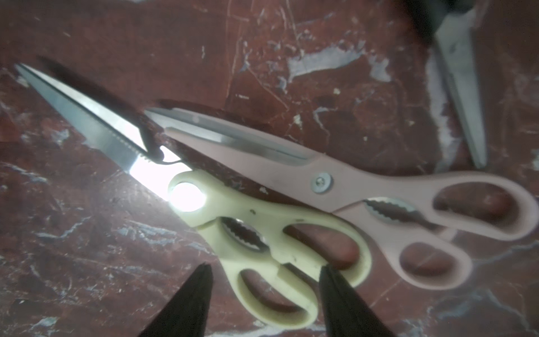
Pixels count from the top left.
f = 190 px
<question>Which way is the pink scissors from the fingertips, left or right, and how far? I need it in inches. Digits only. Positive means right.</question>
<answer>0.5</answer>
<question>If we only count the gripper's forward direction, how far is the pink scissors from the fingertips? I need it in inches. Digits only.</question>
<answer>0.8</answer>
